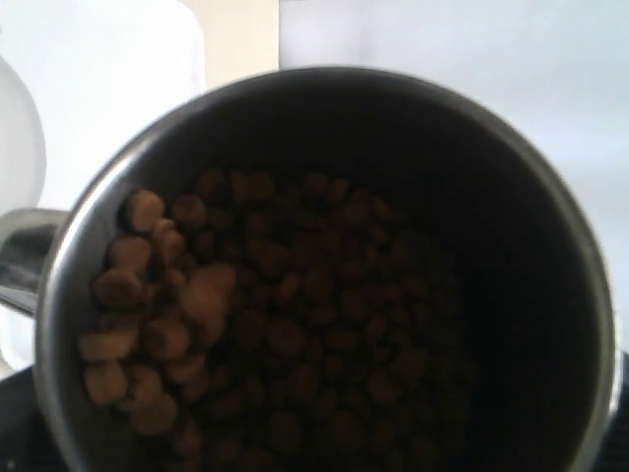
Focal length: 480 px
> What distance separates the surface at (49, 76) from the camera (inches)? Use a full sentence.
Seen from the camera, the surface at (49, 76) lies at a depth of 13.0 in.
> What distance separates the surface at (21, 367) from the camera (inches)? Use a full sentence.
Seen from the camera, the surface at (21, 367) lies at a depth of 12.4 in.
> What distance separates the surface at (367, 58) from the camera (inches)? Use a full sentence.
Seen from the camera, the surface at (367, 58) lies at a depth of 22.4 in.
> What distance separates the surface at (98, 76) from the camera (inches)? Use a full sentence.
Seen from the camera, the surface at (98, 76) lies at a depth of 14.5 in.
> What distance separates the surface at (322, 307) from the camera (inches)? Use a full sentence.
Seen from the camera, the surface at (322, 307) lies at a depth of 3.7 in.
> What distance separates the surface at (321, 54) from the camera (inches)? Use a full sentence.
Seen from the camera, the surface at (321, 54) lies at a depth of 23.4 in.
